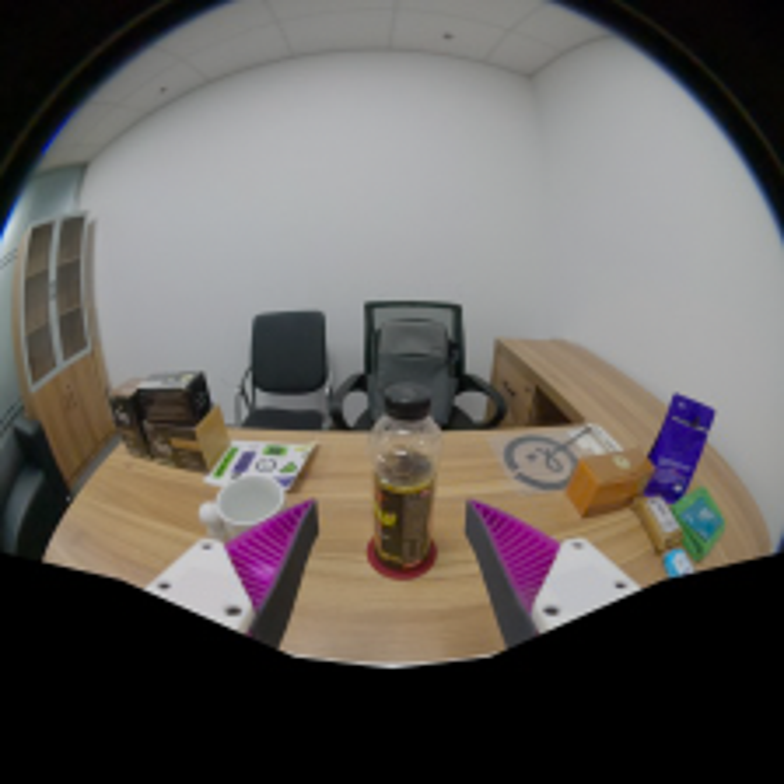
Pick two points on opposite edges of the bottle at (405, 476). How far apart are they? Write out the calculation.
Actual size ≈ 5.1 cm
Endpoints: (376, 476), (435, 476)
Size in the image = 435 - 376 = 59 px
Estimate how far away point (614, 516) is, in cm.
37.5
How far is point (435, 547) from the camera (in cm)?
36.0
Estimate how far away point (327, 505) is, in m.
0.43
